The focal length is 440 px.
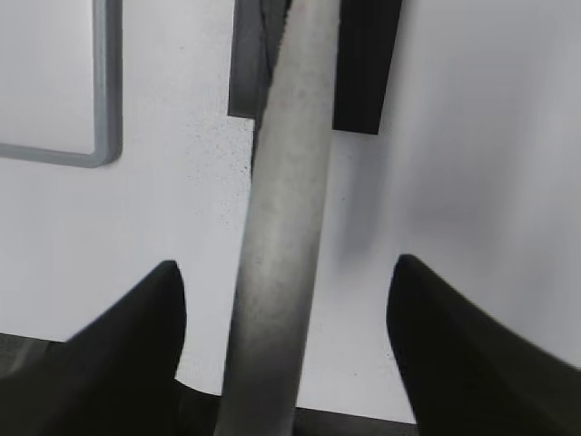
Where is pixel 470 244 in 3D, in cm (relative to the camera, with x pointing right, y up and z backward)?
(9.9, -2.4, -24.9)

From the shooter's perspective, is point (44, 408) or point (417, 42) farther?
point (417, 42)

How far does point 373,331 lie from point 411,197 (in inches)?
3.48

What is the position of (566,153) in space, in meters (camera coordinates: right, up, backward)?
(0.139, 0.024, -0.229)

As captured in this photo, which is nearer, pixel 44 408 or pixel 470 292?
pixel 44 408

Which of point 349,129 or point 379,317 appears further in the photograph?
point 379,317

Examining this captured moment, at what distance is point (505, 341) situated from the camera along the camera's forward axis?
0.080 meters

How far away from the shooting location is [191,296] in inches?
10.68

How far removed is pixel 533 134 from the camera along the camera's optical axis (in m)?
0.227

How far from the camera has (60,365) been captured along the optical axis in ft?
0.248

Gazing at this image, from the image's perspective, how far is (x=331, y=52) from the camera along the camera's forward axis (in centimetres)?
9.2

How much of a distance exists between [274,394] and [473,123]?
0.179m

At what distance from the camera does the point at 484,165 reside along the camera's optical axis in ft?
0.766

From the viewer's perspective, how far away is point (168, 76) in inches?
9.01

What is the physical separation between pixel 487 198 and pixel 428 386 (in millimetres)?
164

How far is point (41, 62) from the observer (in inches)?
8.88

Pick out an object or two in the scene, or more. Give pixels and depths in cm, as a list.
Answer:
- grey knife handle (278,272): 9.5 cm

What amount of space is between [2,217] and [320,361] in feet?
0.684
